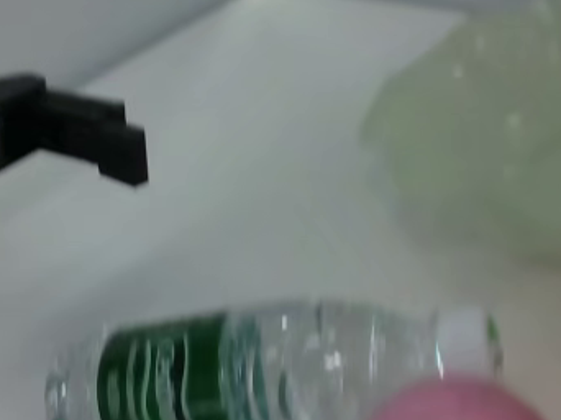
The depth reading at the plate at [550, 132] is 53.4 centimetres.
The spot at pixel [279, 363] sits 37.8 centimetres from the camera.
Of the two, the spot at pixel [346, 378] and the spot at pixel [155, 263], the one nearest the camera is the spot at pixel [346, 378].
